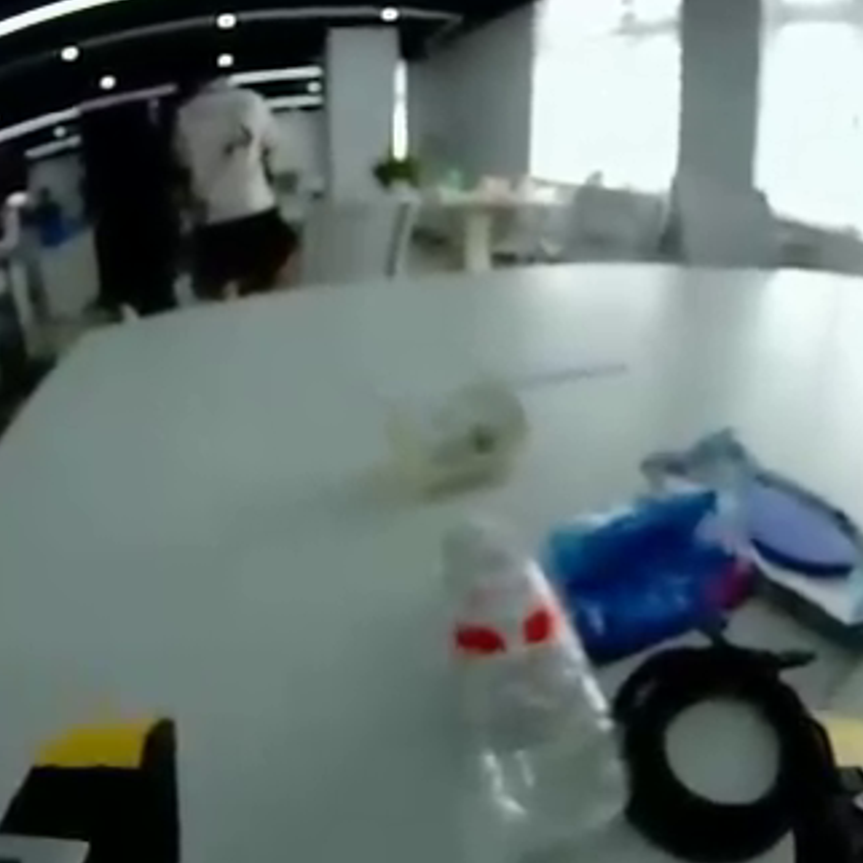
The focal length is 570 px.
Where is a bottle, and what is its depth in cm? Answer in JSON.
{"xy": [540, 714], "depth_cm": 20.7}
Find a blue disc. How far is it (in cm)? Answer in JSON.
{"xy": [794, 532], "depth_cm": 34.4}
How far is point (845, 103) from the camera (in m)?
1.723
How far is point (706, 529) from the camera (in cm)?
33.2
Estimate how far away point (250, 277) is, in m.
2.448
